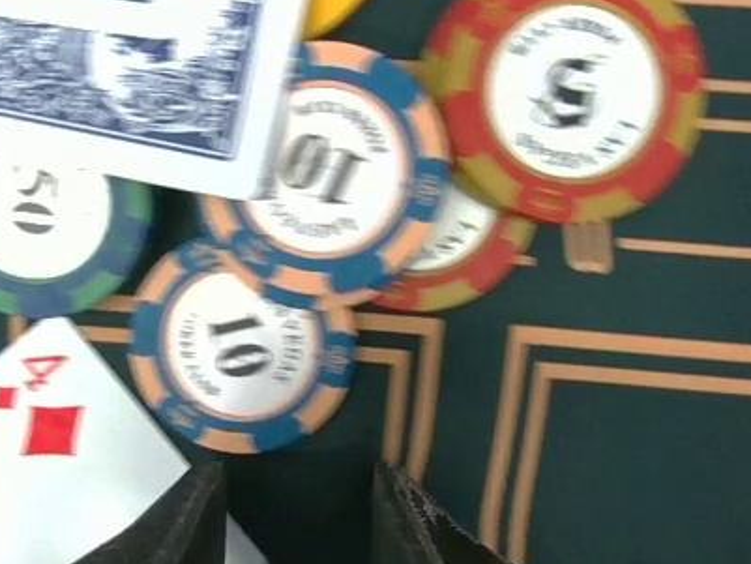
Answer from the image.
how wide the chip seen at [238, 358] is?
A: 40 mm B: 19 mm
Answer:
A
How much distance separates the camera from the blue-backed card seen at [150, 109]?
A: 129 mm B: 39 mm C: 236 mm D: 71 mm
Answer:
A
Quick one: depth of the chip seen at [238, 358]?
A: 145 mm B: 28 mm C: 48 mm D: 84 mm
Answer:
A
